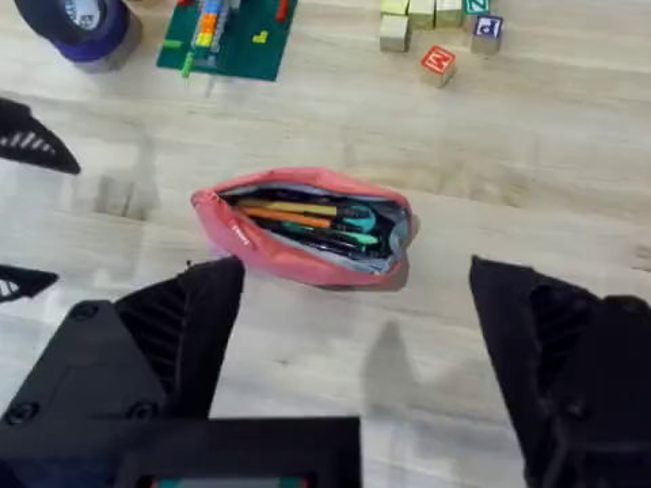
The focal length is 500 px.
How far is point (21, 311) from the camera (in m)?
0.57
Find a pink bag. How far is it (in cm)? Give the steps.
Location: (273, 252)
Edges: (193, 195), (402, 247)
Size in pixels = sqrt((402 - 193)**2 + (247 - 195)**2) = 215 px
True size ~ 21.2 cm
Depth = focal length * true size / size in pixels = 500 * 21.2 / 215 = 49.3 cm
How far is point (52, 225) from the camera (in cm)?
59.8
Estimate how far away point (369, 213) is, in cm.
51.8
